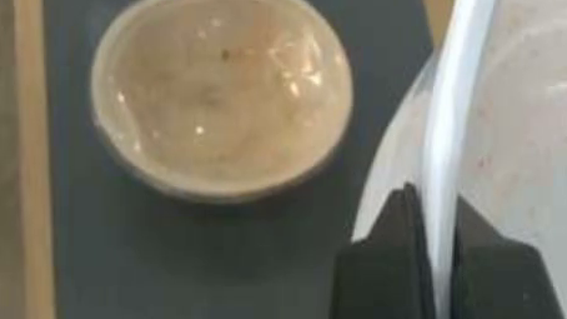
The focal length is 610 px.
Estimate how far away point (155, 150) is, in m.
0.486
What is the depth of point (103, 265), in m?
0.457
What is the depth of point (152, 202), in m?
0.487
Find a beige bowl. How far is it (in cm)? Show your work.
Position in the image: (221, 78)
Opposite edges: (91, 89), (351, 89)
Span in the image = 351 − 91 = 260 px
Real span ≈ 20.8 cm
Depth = focal length × real span / span in the image = 610 × 20.8 / 260 = 48.8 cm
